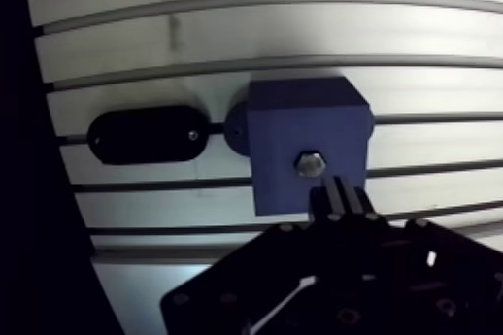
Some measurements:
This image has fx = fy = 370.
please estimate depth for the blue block 22.5 centimetres.
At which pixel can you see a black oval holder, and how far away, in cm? column 147, row 135, 28.5 centimetres
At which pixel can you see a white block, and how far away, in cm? I can't tell, because I don't see any white block.
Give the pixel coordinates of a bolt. column 310, row 162
